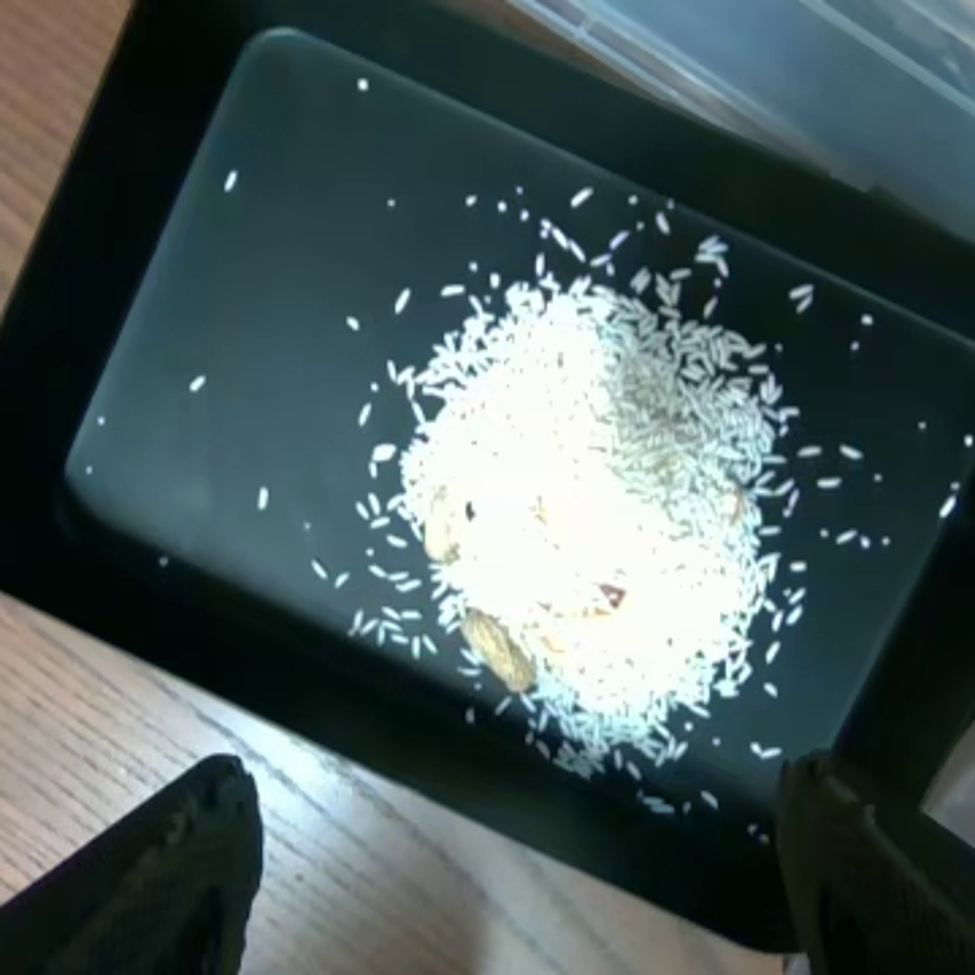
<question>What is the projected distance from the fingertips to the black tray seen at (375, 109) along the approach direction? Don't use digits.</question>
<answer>Twenty-one centimetres</answer>
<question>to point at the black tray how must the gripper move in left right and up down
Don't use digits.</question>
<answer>Four centimetres left, six centimetres up</answer>
